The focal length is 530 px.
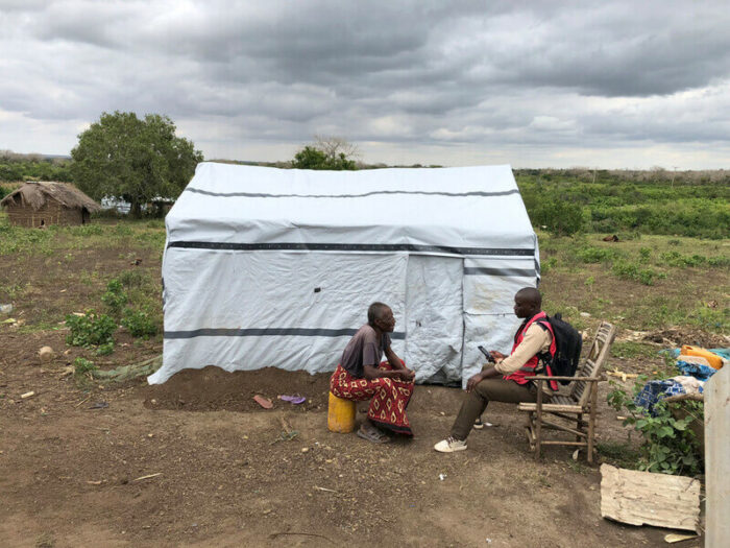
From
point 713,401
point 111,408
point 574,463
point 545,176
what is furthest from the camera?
point 545,176

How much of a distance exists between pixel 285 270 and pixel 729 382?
13.9ft

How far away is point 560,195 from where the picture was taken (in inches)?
1264

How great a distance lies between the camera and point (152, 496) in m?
3.75

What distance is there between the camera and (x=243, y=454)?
173 inches

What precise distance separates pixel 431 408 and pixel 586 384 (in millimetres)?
1725

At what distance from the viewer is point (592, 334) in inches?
325

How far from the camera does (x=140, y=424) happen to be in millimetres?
4898

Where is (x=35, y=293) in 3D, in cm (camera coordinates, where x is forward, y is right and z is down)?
(1005, -629, 38)

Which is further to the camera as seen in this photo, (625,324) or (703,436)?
(625,324)

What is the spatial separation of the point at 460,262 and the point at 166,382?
11.4 ft

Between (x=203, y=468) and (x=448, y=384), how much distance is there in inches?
117

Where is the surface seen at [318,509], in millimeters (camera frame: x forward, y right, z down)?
(3617, -319, 1622)

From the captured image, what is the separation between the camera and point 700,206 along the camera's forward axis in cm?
2770

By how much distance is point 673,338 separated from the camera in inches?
314

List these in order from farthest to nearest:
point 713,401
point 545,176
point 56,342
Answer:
point 545,176 > point 56,342 > point 713,401

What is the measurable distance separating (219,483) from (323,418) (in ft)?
4.49

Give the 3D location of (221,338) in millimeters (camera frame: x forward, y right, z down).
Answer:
(5859, -1598, 721)

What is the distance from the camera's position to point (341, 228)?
19.1 ft

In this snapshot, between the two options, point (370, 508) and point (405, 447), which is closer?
point (370, 508)

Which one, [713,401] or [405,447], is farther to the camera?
[405,447]

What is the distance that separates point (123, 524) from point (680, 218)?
26.7 m

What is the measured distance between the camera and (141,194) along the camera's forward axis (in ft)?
85.9
